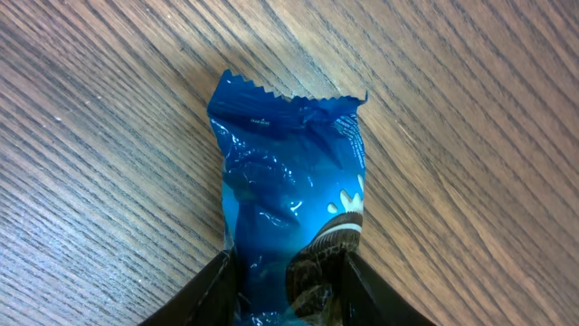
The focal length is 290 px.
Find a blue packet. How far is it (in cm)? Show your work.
Location: (290, 143)
Opposite edges: (222, 197), (363, 198)
Size in pixels = sqrt((363 - 222)^2 + (198 - 197)^2) = 141 px
Real size: about 4.5 cm
Depth = focal length * real size / size in pixels = 290 * 4.5 / 141 = 9.3 cm
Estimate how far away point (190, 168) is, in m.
0.112
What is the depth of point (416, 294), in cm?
14.3
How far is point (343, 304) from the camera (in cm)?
9.2
